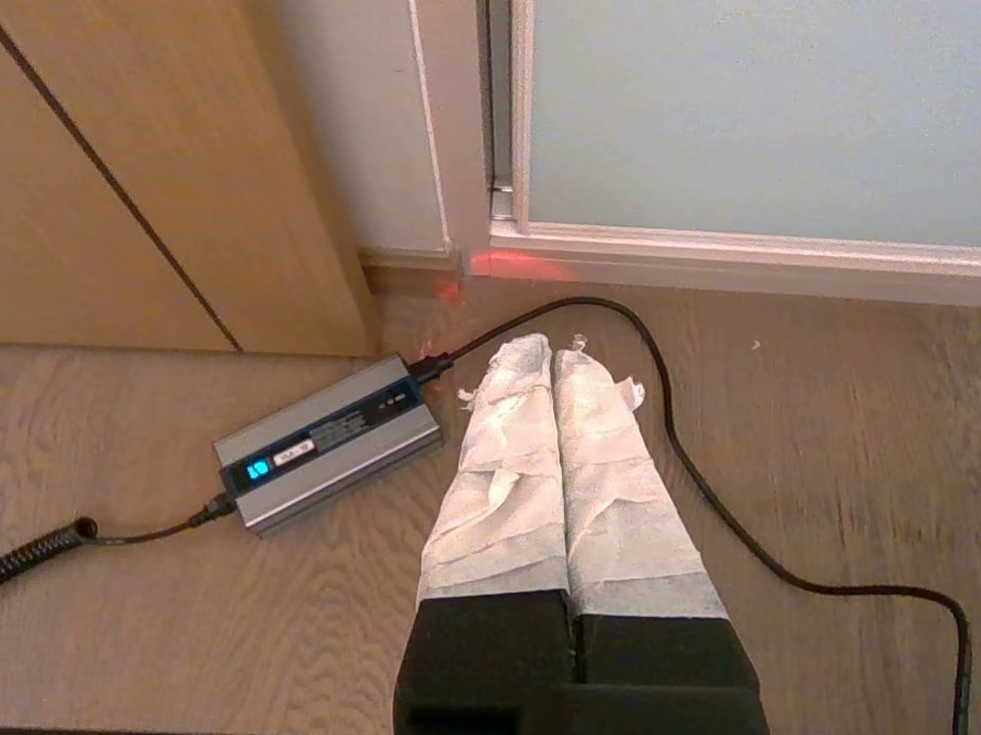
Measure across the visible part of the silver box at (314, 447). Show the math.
Real size ≈ 11.0 cm
Opposite edges: (293, 404), (336, 491)
Apparent size = √((336 - 293)² + (491 - 404)²) = 97 px
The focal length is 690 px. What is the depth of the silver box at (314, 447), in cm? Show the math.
Depth = focal length × real size / apparent size = 690 × 11.0 / 97 = 78.2 cm
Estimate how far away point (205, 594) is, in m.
0.740
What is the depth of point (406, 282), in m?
0.870
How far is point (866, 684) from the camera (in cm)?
66.9
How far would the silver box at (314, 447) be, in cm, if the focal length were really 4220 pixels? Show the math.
Depth = focal length × real size / apparent size = 4220 × 11.0 / 97 = 478.6 cm
